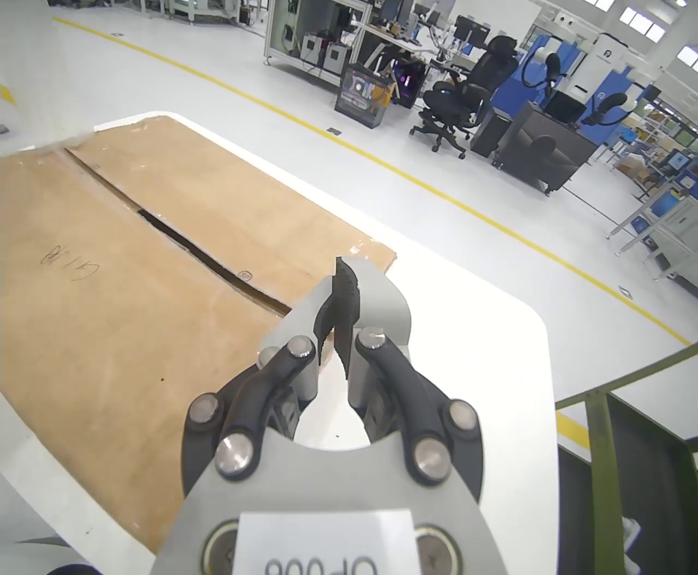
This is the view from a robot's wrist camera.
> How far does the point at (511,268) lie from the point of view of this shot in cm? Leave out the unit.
172.7
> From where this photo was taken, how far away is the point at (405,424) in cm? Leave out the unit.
6.4
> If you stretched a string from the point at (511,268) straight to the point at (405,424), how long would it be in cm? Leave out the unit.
202.3
